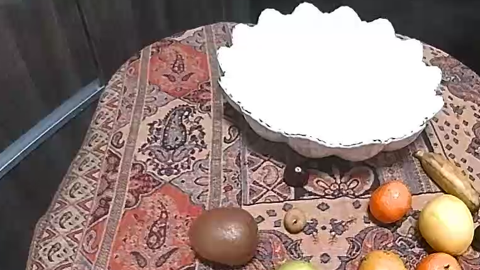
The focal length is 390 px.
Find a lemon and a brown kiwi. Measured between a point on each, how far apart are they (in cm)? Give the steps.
Lemon: pixel (445, 223), depth ≈ 30.7 cm
Brown kiwi: pixel (224, 236), depth ≈ 32.7 cm
Offset across the image ≈ 21.1 cm
Depth offset = 32.7 - 30.7 = 2.0 cm
Total distance = √(offset across the image² + depth offset²) = √(21.1² + 2.0²) = 21.2 cm
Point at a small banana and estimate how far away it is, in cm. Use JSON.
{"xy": [448, 179], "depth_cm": 36.2}
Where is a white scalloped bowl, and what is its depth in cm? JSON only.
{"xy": [331, 84], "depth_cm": 50.4}
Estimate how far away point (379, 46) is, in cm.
49.4
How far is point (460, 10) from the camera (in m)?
0.516
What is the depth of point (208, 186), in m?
0.419
